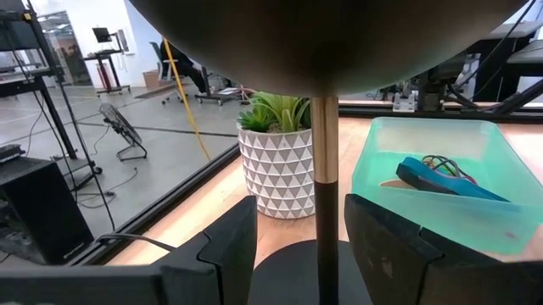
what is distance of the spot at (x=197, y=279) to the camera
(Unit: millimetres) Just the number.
46

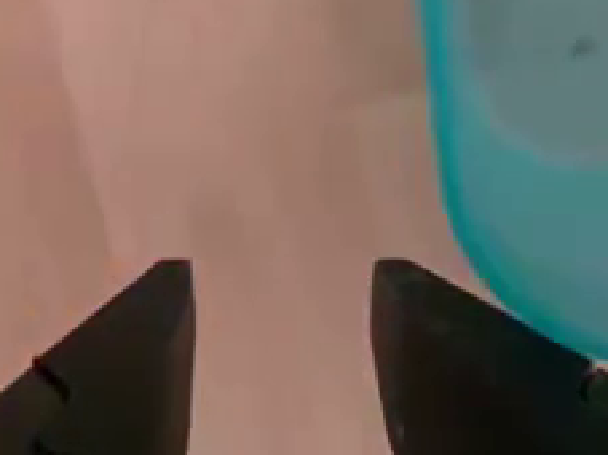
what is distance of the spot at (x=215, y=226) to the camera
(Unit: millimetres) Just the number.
153

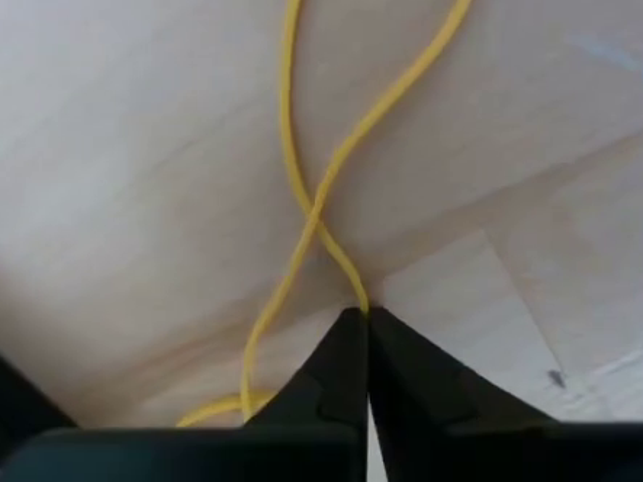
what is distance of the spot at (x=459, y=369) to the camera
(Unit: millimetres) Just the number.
73

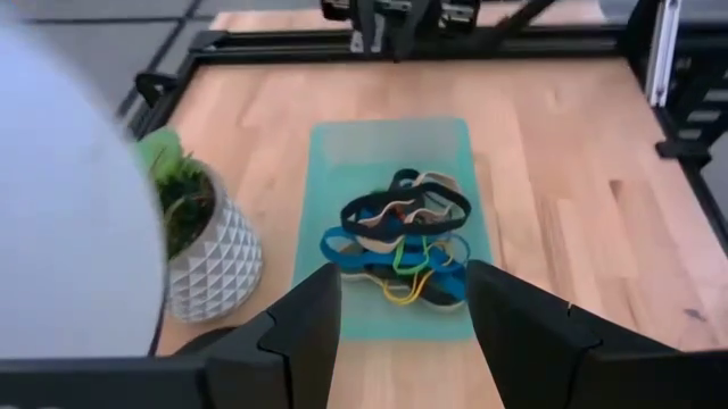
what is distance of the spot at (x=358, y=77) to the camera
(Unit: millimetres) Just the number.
591

